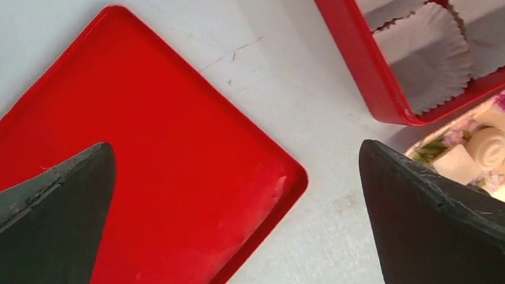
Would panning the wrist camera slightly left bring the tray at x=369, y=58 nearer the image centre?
no
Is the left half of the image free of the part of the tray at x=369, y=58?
yes
